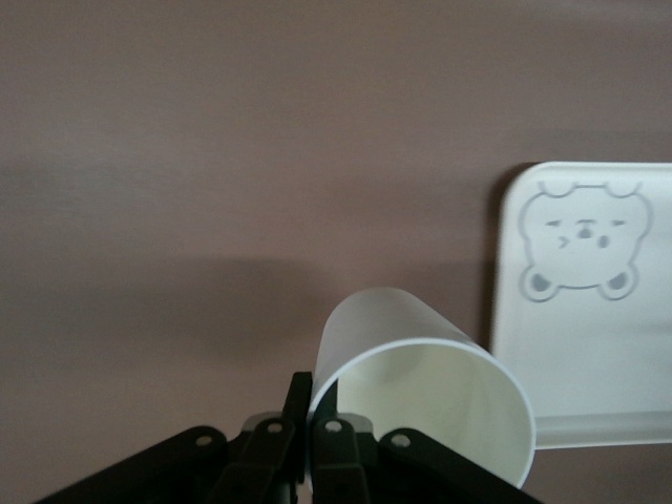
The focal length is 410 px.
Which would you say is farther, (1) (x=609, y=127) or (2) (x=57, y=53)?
(1) (x=609, y=127)

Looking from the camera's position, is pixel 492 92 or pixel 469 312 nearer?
pixel 492 92

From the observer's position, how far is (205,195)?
0.890 feet

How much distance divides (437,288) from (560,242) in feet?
0.313

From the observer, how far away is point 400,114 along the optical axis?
0.272 m

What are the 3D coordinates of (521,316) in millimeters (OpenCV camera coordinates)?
(135, 44, 300)

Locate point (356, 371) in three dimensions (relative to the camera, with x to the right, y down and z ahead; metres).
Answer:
(0.009, 0.062, 0.219)

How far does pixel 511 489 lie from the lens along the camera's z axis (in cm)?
9.4

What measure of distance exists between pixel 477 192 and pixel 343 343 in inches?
7.38

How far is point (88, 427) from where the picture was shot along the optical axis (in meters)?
0.293

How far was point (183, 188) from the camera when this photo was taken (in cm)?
26.9

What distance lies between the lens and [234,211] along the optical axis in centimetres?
27.5

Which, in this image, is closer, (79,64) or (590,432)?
(79,64)

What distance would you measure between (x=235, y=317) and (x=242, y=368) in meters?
0.038

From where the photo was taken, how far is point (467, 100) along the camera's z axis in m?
0.274

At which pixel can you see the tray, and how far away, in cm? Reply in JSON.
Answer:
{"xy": [587, 356], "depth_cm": 31.3}

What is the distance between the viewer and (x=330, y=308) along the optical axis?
29.2 cm

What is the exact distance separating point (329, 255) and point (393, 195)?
0.199ft
